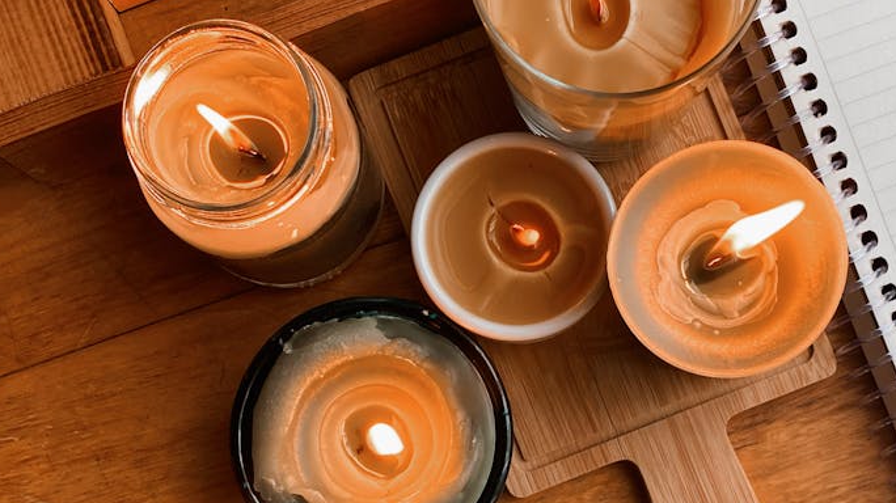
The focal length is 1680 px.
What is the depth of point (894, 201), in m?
0.511
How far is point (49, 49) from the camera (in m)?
0.493
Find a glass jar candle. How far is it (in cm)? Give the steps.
Location: (371, 438)
Opposite edges: (231, 427), (511, 444)
Span in pixels = √((511 − 231)² + (444 − 427)²) = 281 px
Actual span ≈ 8.3 cm
Distance from the camera = focal length × actual span / span in pixels = 1680 × 8.3 / 281 = 49.6 cm
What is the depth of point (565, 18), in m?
0.484
